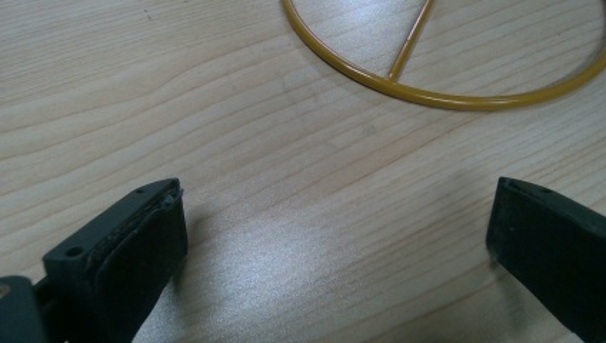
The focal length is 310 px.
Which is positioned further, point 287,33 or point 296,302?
point 287,33

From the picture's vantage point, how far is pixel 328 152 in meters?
0.128

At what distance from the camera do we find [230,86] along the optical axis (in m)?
0.143

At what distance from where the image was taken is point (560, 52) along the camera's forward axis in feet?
0.483

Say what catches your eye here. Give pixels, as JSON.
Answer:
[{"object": "yellow ring", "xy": [430, 93]}]

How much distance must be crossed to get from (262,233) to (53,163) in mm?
94

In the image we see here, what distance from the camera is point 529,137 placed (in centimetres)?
12.9

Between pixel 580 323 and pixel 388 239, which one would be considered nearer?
pixel 580 323

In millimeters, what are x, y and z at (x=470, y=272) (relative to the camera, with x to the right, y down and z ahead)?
(58, 35, 107)

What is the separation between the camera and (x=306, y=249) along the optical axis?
112mm

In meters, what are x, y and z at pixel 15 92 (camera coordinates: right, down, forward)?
(-0.135, -0.037, 0.145)

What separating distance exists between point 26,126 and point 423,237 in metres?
0.174

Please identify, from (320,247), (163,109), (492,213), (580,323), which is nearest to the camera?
(580,323)

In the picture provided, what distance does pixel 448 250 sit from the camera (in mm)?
110

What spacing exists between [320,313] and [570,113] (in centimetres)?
13.5

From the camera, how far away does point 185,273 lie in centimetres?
10.9

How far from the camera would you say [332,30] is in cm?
15.6

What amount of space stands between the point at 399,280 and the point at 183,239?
0.072 m
